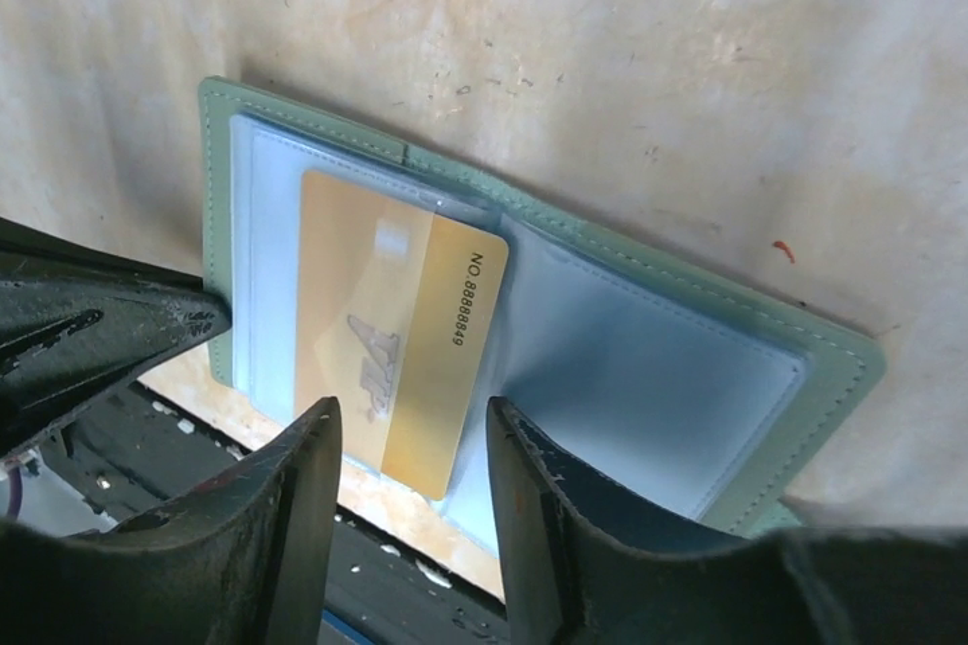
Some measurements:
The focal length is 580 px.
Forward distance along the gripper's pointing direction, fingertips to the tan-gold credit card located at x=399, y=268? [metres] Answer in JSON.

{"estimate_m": 0.019}

